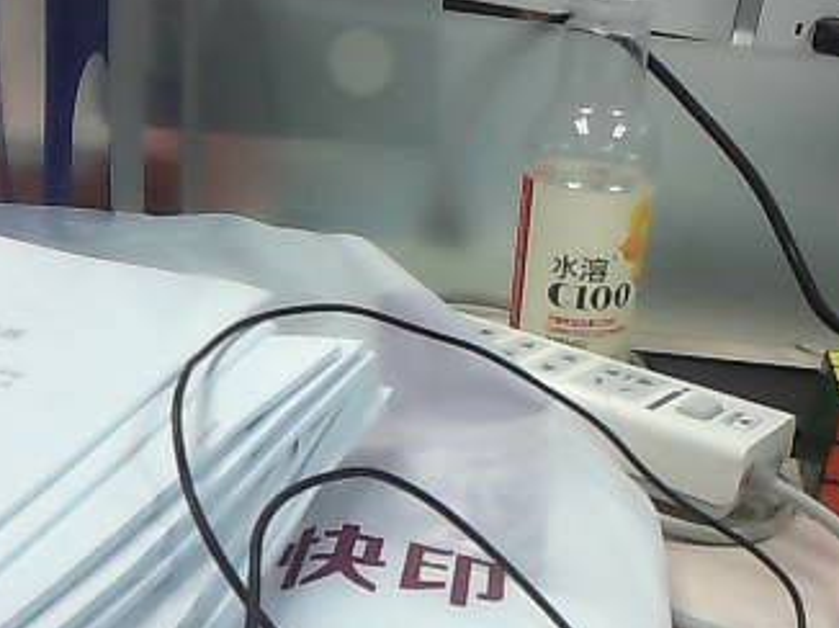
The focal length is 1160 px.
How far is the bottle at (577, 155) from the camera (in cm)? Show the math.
Real size ≈ 6.0 cm
Edge pixels: (525, 149), (651, 164)
Size in the image = √((651 - 525)² + (164 - 149)²) = 127 px
Distance = focal length × real size / size in the image = 1160 × 6.0 / 127 = 54.8 cm
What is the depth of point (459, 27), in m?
0.606
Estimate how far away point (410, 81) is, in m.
0.619
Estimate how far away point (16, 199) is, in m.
0.609
